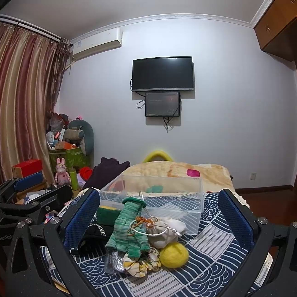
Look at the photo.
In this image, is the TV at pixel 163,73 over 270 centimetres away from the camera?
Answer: no
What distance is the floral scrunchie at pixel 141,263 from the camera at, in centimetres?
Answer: 17.5
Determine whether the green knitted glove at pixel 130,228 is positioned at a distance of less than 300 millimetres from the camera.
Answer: yes
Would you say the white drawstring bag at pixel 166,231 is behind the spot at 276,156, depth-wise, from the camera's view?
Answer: no
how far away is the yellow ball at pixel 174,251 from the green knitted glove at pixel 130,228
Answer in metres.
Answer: 0.080
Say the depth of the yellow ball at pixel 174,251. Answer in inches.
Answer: 6.9
